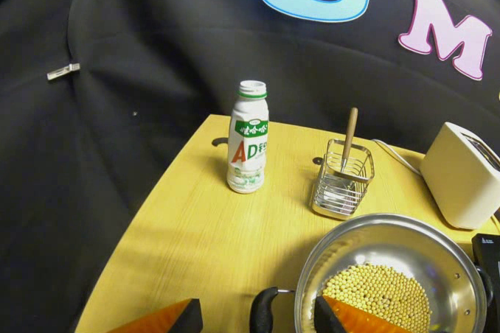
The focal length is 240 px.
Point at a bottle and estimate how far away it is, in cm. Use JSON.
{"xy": [249, 110], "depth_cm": 30.3}
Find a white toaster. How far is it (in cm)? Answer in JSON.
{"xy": [459, 151], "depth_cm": 36.0}
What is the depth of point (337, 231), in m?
0.266
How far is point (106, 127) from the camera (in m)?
0.581
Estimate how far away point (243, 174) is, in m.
0.372
